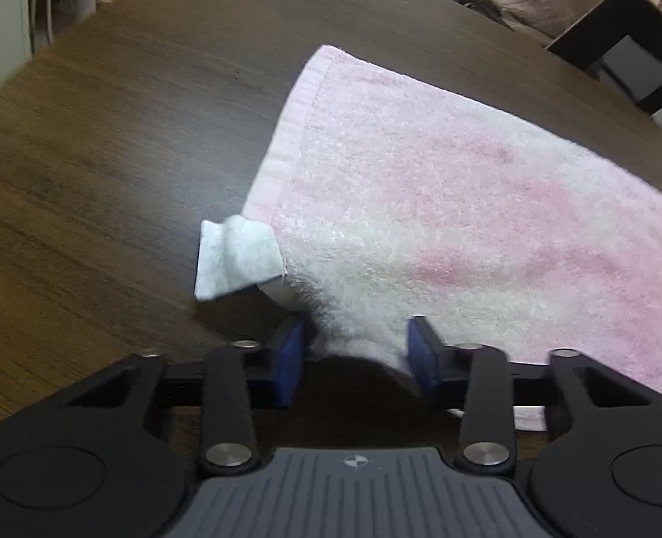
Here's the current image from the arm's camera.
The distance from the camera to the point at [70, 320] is 14.3 centimetres.
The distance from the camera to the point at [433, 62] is 34.4 centimetres.
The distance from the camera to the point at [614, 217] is 29.5 centimetres.
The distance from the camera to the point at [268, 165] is 21.4 centimetres.
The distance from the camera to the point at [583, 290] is 23.4 centimetres.
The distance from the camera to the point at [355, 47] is 31.4 centimetres.
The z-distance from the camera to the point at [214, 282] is 16.5 centimetres.
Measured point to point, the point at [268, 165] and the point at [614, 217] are 26.6 centimetres apart.
